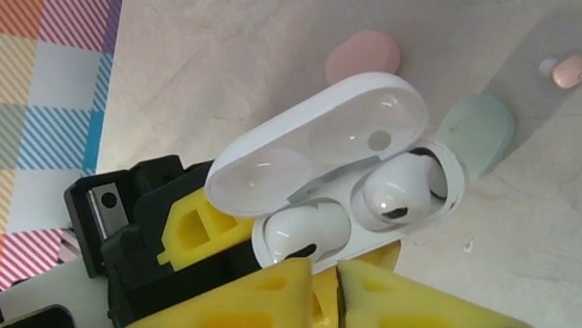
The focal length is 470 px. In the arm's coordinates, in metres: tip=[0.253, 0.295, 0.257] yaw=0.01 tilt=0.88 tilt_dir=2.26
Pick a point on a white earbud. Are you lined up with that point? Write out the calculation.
White earbud: pixel (311, 230)
Spot straight below the gripper: (566, 219)
Offset right in the picture ≈ -0.019 m
Offset up in the picture ≈ 0.008 m (as if seen from straight overhead; perspective puts the point's pixel below the landing spot)
Picture right, in the arm's axes = (cos(yaw), sin(yaw)) = (cos(0.01), sin(0.01)) = (1.000, 0.010)
Picture up, in the arm's axes = (-sin(yaw), cos(yaw)) = (-0.010, 1.000)
Move = offset right · picture right + offset up · picture up = -0.019 · (1.000, 0.010) + 0.008 · (-0.010, 1.000) = (-0.019, 0.008) m
Target = tip + move = (0.253, 0.295) + (-0.019, 0.008) = (0.234, 0.303) m
Length of the move = √((-0.019)² + 0.008²) = 0.021 m
Lined up (within 0.02 m)? 0.021 ≥ 0.02, so no
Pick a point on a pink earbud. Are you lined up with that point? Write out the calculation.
Pink earbud: pixel (568, 73)
Spot straight below the gripper: (566, 219)
Offset right in the picture ≈ 0.012 m
Offset up in the picture ≈ 0.086 m
Picture right, in the arm's axes = (cos(yaw), sin(yaw)) = (cos(0.01), sin(0.01)) = (1.000, 0.010)
Picture up, in the arm's axes = (-sin(yaw), cos(yaw)) = (-0.010, 1.000)
Move = offset right · picture right + offset up · picture up = 0.012 · (1.000, 0.010) + 0.086 · (-0.010, 1.000) = (0.011, 0.086) m
Target = tip + move = (0.253, 0.295) + (0.011, 0.086) = (0.264, 0.381) m
Length of the move = √(0.011² + 0.086²) = 0.087 m
Lined up (within 0.02 m)? 0.087 ≥ 0.02, so no
